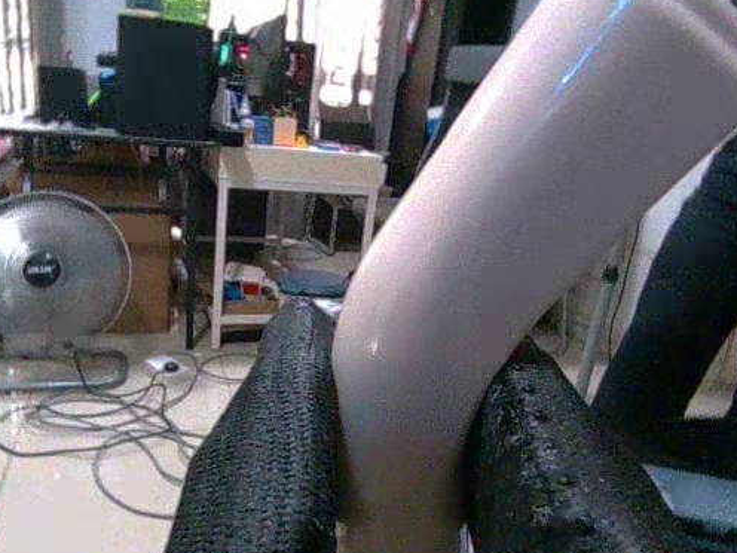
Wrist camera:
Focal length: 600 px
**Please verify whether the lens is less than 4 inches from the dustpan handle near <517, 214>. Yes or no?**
Yes.

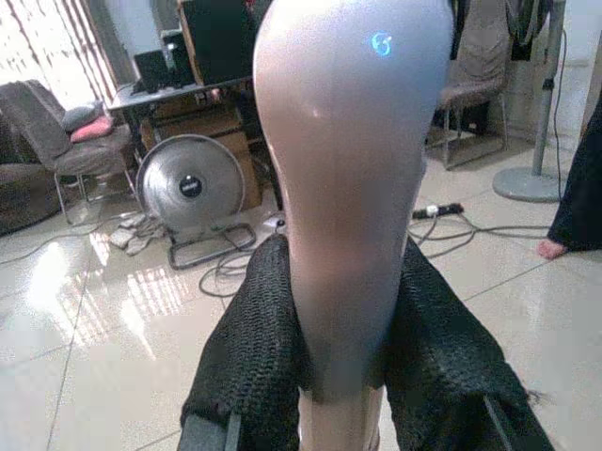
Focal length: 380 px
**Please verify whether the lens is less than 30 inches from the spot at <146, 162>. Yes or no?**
No.

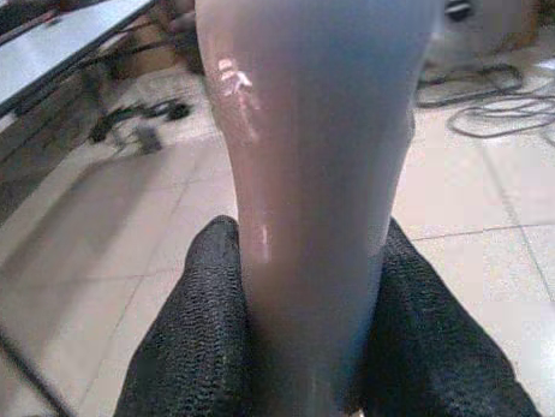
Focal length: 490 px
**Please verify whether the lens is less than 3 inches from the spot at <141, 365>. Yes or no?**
Yes.

